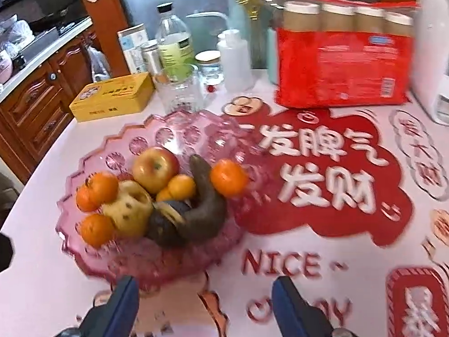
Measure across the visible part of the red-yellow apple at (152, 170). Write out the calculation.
True span ≈ 6.0 cm
Endpoints: (140, 184), (170, 151)
Apparent span = sqrt((170 - 140)^2 + (184 - 151)^2) = 45 px
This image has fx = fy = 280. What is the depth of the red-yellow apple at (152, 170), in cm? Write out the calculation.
Depth = focal length * true span / apparent span = 280 * 6.0 / 45 = 37.3 cm
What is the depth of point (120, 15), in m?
0.523
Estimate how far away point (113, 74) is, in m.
0.658
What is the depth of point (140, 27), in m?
0.545
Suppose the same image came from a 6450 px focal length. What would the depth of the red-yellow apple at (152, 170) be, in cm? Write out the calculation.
Depth = focal length * true span / apparent span = 6450 * 6.0 / 45 = 860.0 cm
